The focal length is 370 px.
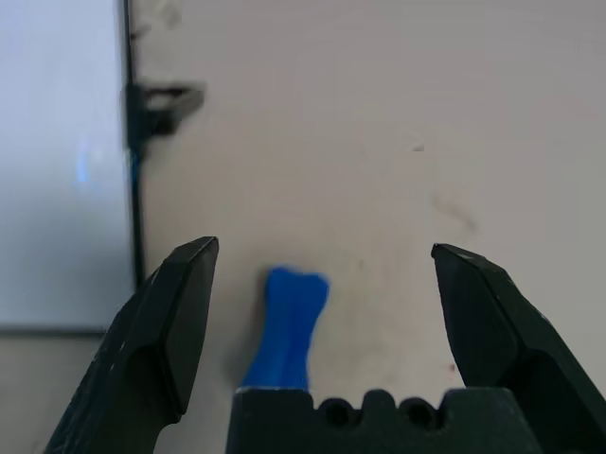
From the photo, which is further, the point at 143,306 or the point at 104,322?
the point at 104,322

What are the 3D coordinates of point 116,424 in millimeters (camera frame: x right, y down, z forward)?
(-31, 34, 64)

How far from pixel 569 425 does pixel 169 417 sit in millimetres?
80

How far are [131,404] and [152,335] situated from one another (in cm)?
1.3

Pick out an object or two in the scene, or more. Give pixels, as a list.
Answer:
- eraser (286, 324)

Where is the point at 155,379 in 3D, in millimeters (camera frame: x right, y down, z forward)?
(-30, 32, 78)

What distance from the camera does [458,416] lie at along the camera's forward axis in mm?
61

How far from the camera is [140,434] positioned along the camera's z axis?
0.236ft

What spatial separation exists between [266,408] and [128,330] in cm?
3.4

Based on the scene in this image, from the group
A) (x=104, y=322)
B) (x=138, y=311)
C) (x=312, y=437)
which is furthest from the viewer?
(x=104, y=322)

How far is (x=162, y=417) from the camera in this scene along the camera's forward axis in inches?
3.19

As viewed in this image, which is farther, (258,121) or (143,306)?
(258,121)

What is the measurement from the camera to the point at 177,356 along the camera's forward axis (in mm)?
82

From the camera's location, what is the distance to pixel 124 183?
0.164 meters

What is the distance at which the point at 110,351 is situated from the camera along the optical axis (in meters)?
0.071

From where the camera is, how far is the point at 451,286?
108 mm

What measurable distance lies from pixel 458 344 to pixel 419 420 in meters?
0.044

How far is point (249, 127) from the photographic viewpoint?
0.203 meters
